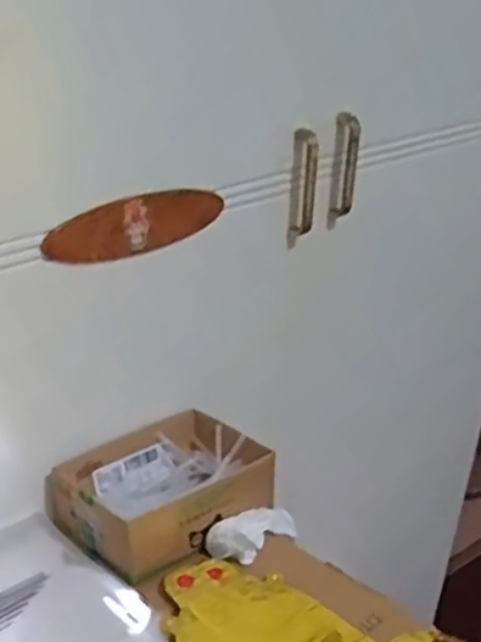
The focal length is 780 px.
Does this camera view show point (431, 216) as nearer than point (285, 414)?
Yes

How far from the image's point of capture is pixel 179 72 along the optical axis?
1100 millimetres

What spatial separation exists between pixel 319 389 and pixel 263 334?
0.14 metres

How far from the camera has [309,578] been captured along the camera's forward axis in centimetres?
67.6

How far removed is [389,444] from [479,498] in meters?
0.52

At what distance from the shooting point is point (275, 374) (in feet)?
4.79

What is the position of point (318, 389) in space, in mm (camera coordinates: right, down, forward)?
(139, 128, 1434)

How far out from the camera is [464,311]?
1267 millimetres

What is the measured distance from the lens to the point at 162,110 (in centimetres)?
109.3

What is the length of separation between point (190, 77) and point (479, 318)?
1.834 ft

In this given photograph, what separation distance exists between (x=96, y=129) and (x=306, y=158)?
0.35m

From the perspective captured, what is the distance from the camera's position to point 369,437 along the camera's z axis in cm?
144.6

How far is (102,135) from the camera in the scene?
1.09m

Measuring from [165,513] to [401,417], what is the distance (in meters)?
0.81

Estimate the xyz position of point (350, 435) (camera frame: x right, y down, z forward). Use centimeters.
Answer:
(20.1, 21.5, 145.6)

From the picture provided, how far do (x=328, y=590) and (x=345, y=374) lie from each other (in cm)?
74.8

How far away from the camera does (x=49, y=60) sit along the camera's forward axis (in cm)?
64.3

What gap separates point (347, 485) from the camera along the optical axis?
1.50 meters

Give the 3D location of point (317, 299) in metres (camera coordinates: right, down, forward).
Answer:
(0.123, -0.027, 1.332)
